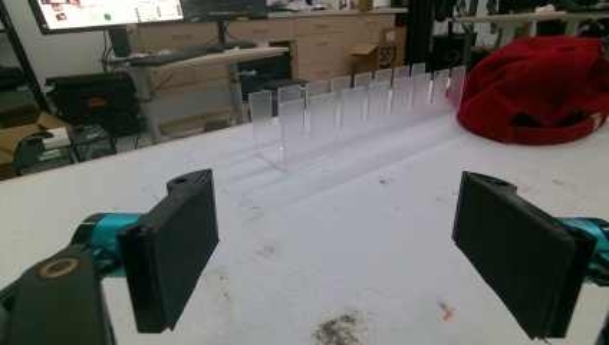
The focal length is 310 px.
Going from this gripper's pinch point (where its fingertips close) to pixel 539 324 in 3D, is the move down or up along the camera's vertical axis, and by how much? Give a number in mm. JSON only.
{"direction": "down", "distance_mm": 26}

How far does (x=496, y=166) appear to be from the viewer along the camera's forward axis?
301 millimetres

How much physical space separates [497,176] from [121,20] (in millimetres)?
1698

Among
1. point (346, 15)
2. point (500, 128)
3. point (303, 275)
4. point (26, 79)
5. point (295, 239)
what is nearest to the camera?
point (303, 275)

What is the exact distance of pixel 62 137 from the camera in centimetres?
133.4

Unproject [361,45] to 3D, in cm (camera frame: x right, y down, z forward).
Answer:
(56.7, -128.1, 313.0)

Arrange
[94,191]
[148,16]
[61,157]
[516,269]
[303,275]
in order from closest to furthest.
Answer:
[516,269]
[303,275]
[94,191]
[61,157]
[148,16]

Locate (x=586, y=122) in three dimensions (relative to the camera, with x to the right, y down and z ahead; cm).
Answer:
(31.0, -5.5, 34.1)

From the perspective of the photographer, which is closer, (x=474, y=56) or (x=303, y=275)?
(x=303, y=275)

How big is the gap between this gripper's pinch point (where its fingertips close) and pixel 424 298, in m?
0.097

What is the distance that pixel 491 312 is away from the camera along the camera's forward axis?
0.512 ft

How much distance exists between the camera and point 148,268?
0.210ft

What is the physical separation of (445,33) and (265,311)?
3304 mm

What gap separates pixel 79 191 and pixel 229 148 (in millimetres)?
156

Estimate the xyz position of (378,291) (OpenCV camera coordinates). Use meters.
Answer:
(0.041, 0.066, 0.173)

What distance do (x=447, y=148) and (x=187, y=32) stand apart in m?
2.467

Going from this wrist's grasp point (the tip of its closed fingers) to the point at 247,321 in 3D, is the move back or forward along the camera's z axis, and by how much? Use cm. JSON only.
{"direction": "forward", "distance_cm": 4.7}

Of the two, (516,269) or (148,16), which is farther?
(148,16)

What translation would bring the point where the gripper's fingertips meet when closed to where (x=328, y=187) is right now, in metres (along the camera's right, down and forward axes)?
(0.011, 0.006, 0.167)

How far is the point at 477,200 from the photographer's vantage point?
91 mm

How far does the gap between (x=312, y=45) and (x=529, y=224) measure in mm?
3023

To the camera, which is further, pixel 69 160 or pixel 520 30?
pixel 520 30

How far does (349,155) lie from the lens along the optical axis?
0.341 meters

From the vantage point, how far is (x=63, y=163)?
4.014ft

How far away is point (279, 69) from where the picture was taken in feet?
8.605

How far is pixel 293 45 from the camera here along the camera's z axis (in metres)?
2.750

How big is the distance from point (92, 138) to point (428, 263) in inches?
65.60
